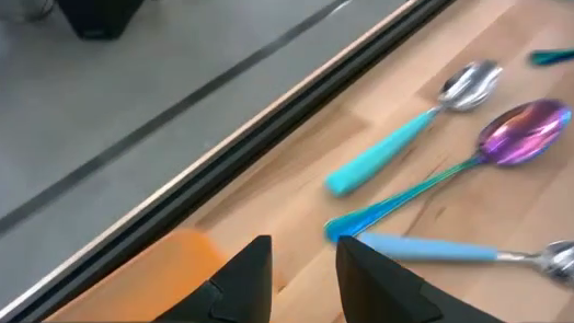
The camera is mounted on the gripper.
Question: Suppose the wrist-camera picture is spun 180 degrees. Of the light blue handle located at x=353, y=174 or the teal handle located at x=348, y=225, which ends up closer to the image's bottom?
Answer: the light blue handle

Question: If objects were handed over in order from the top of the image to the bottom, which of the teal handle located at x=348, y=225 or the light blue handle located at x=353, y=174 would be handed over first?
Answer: the light blue handle

